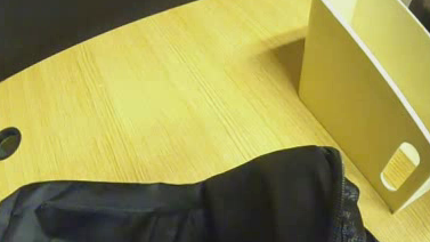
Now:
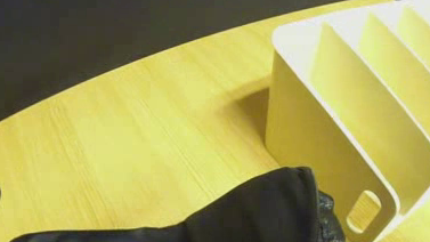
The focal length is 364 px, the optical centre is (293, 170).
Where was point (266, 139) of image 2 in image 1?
[300, 89]
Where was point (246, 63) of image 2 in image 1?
[282, 14]
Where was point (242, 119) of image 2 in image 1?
[276, 67]
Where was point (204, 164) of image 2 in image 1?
[234, 112]
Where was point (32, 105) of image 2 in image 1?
[60, 54]
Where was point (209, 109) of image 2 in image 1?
[242, 57]
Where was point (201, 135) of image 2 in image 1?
[232, 83]
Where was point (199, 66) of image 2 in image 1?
[234, 17]
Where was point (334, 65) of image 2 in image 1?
[376, 11]
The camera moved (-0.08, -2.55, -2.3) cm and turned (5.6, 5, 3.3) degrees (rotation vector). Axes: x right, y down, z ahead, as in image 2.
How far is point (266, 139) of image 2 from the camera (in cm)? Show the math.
Match in image 1: (300, 89)
Lens distortion: too large to triangulate
Estimated depth ~ 52.5 cm
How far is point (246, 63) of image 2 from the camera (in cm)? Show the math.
Match in image 1: (282, 14)
Lens distortion: too large to triangulate
Estimated depth ~ 63.5 cm
